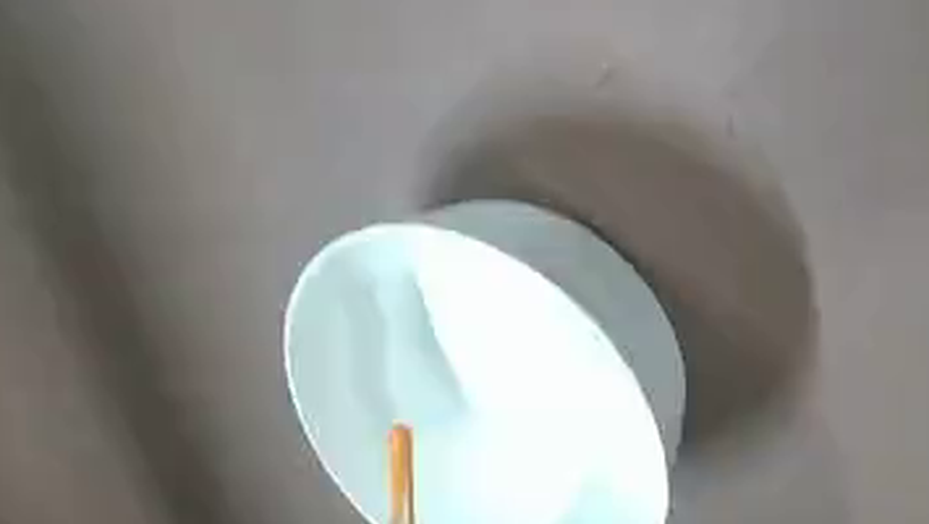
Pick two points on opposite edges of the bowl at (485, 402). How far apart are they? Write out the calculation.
True size ≈ 11.4 cm
Edges: (285, 367), (681, 429)
Size in pixels = sqrt((681 - 285)^2 + (429 - 367)^2) = 401 px
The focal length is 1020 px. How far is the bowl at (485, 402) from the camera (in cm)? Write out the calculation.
Distance from the camera = focal length * true size / size in pixels = 1020 * 11.4 / 401 = 29.0 cm
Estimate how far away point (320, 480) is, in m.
0.393
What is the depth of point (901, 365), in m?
0.246
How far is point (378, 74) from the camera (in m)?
0.293
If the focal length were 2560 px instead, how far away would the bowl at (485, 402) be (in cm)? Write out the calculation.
Distance from the camera = focal length * true size / size in pixels = 2560 * 11.4 / 401 = 72.8 cm
